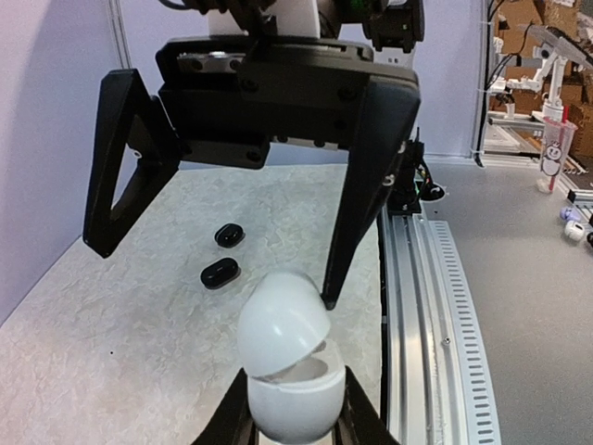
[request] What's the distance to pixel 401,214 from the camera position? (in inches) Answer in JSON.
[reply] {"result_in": 23.8}
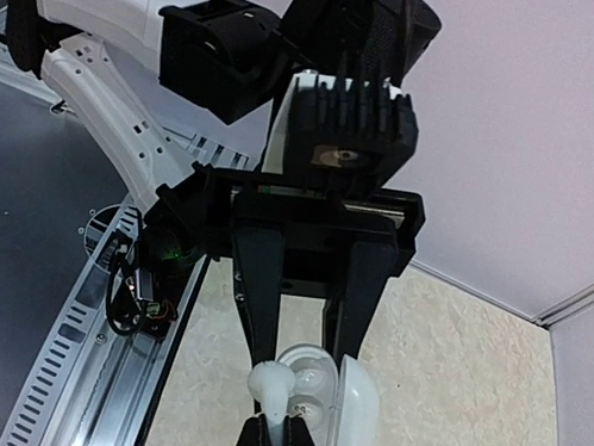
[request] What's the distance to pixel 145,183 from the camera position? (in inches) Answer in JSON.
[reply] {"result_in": 13.8}
